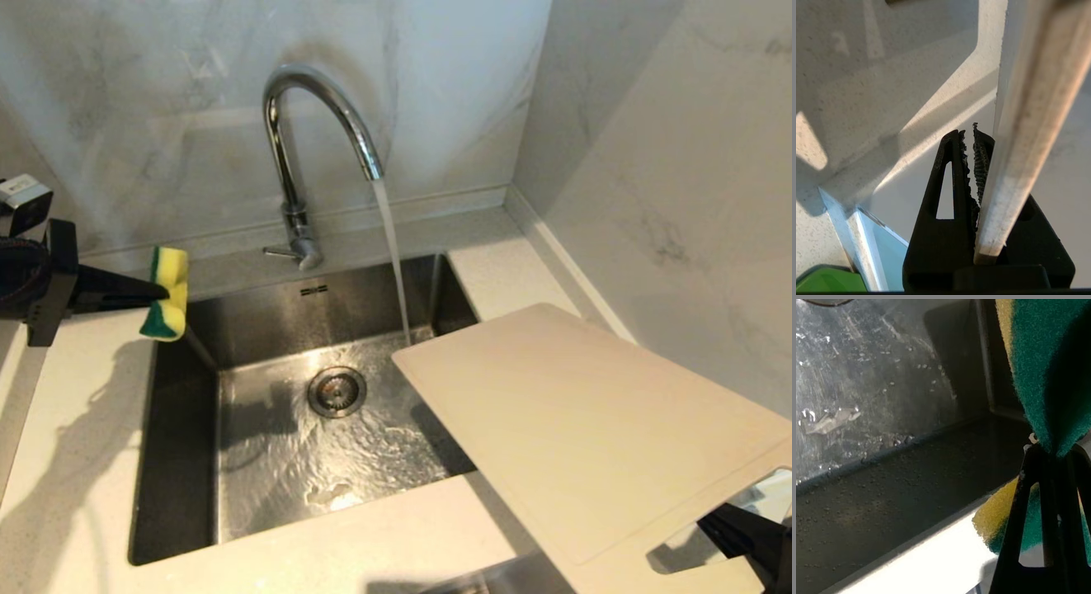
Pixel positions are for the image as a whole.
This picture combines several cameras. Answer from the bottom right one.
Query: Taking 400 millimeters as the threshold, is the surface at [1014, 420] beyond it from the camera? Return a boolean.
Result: True
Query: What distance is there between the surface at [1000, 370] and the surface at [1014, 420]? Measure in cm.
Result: 9.0 centimeters.
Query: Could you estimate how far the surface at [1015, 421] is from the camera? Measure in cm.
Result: 63.4 centimeters.
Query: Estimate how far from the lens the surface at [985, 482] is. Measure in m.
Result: 0.469 meters.
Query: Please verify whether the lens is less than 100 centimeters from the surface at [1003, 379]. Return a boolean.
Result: True
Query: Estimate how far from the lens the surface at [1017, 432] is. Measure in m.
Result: 0.595 meters.
